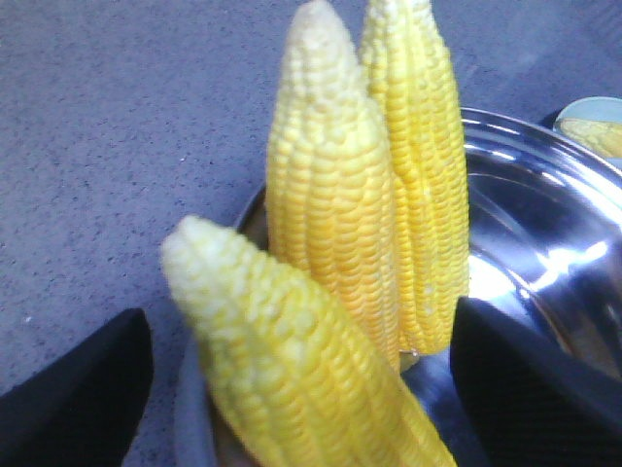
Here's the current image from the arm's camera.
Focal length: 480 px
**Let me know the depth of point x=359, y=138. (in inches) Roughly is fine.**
Point x=359, y=138 sits about 5 in away.

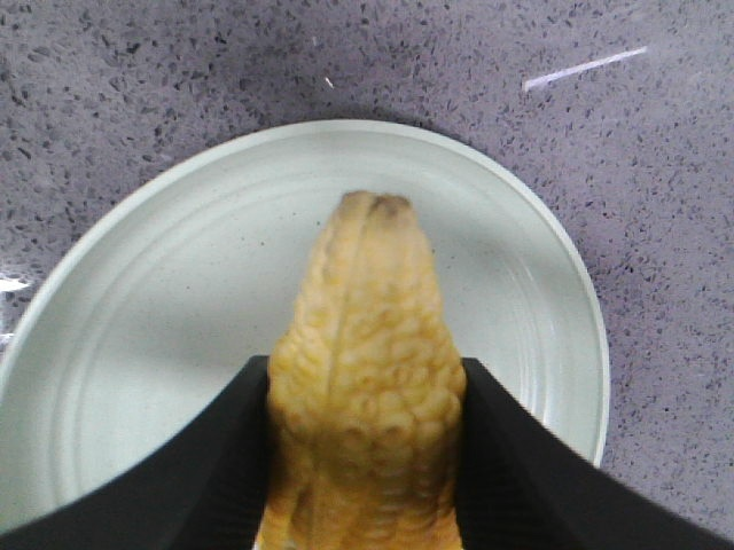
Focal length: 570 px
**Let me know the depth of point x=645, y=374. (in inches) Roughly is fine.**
Point x=645, y=374 sits about 10 in away.

